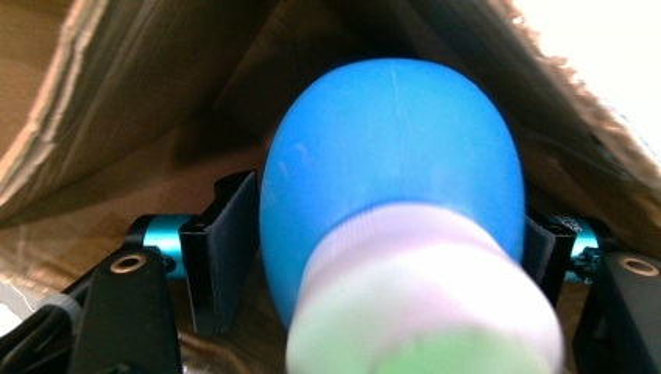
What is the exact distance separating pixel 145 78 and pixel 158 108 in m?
0.03

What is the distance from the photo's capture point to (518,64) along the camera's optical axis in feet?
0.21

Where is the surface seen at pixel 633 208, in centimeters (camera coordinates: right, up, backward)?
(7.1, -0.5, -7.9)

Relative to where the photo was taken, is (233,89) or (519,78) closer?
(519,78)

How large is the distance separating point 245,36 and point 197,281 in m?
0.14

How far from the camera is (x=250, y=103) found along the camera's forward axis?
0.22 meters

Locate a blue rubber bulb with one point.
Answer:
(390,156)

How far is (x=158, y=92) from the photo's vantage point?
103mm

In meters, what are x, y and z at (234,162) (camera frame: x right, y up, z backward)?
(-0.049, 0.012, -0.171)

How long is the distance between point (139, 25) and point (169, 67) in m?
0.03

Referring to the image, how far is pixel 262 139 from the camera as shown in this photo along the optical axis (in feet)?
0.73

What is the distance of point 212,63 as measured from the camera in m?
0.15

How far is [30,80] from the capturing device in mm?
113

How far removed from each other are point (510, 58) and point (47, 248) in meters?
0.10

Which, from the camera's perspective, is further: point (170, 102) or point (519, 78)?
point (170, 102)

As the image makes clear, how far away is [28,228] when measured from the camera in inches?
2.86

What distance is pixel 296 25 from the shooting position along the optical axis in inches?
7.90

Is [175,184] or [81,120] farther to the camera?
[175,184]
